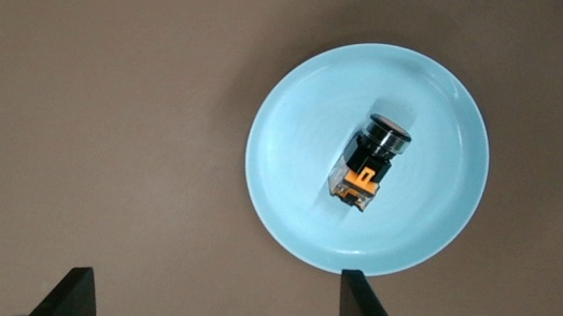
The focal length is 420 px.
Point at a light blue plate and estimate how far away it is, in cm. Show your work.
Position in the image: (426, 200)
Edge pixels: (247, 159), (488, 159)
Apparent span = 488 - 247 = 241 px
Real span ≈ 18.4 cm
Depth = focal length × real span / apparent span = 420 × 18.4 / 241 = 32.1 cm
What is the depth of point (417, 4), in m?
0.318
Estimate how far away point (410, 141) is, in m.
0.329
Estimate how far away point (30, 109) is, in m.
0.355
